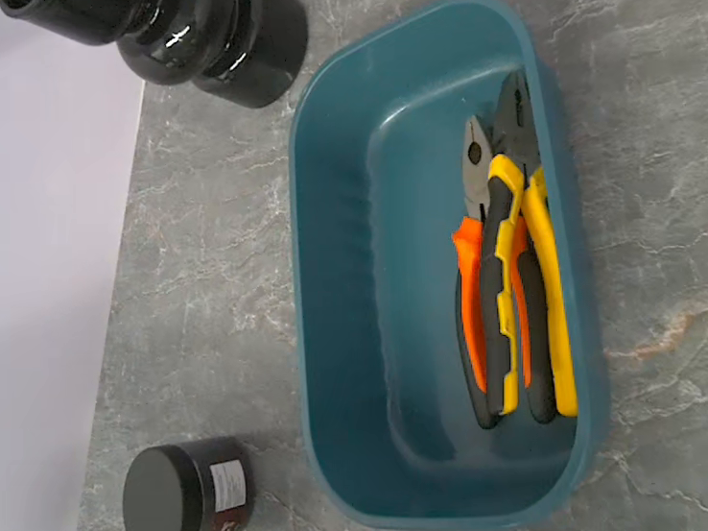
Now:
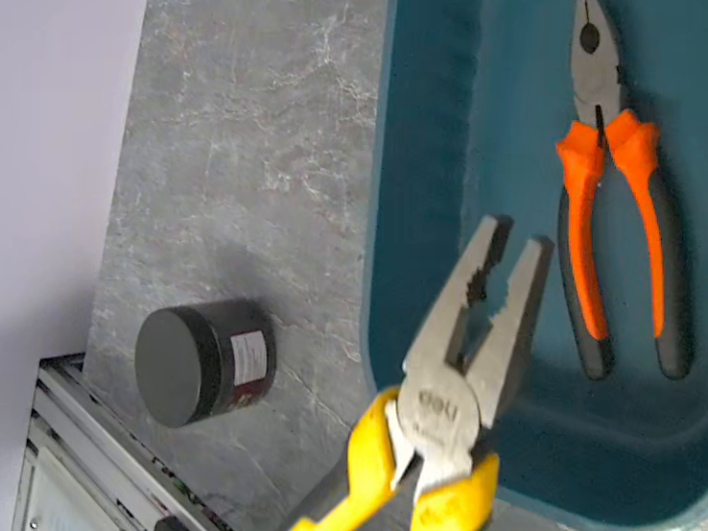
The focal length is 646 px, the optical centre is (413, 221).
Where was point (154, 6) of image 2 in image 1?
[134, 200]
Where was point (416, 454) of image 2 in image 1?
moved
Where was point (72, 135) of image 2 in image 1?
[63, 325]
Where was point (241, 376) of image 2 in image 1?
[222, 503]
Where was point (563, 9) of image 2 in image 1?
[447, 140]
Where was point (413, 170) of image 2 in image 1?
[346, 272]
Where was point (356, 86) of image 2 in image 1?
hidden
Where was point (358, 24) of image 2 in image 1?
hidden
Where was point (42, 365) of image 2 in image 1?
out of view
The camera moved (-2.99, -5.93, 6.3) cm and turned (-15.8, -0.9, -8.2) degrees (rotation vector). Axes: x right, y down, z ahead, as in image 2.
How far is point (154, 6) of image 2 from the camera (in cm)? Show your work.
Match in image 1: (134, 200)
Lens distortion: small, but non-square pixels can throw off triangulation
Depth ≈ 50.7 cm
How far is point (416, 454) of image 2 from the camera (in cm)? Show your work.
Match in image 1: it moved, so can't triangulate
Depth ≈ 15.5 cm
